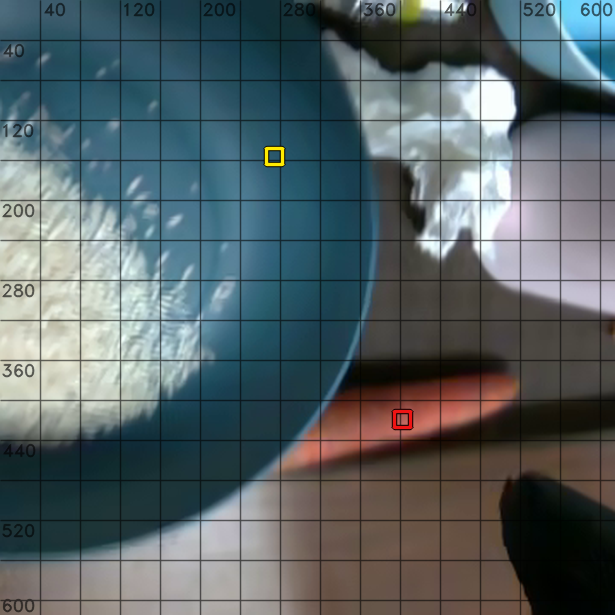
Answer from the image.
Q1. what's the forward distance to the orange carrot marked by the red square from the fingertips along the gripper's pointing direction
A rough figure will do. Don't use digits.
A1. Twelve centimetres

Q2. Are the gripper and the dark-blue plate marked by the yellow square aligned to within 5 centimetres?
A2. Yes

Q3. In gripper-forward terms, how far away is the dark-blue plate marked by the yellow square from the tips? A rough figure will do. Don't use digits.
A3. Twelve centimetres

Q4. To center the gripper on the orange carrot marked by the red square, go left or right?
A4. Right

